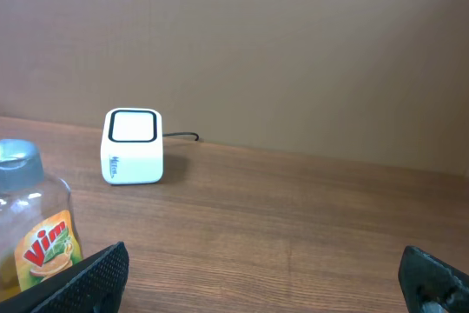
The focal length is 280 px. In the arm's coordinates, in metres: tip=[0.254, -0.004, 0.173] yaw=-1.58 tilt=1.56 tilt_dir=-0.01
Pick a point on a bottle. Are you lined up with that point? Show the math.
Bottle: at (34, 243)
Spot straight below the gripper: below the picture
Gap right in the picture ≈ -0.152 m
Gap up in the picture ≈ 0.082 m
Picture right, in the arm's axes = (cos(yaw), sin(yaw)) = (cos(-1.58), sin(-1.58)) = (-0.009, -1.000)
Picture up, in the arm's axes = (-sin(yaw), cos(yaw)) = (1.000, -0.009)
Move = gap right · picture right + gap up · picture up = -0.152 · (-0.009, -1.000) + 0.082 · (1.000, -0.009) = (0.083, 0.151) m
Goal = tip + move = (0.254, -0.004) + (0.083, 0.151) = (0.337, 0.147) m
Length of the move = √(0.083² + 0.151²) = 0.172 m
Lined up (within 0.02 m)? 0.172 ≥ 0.02, so no
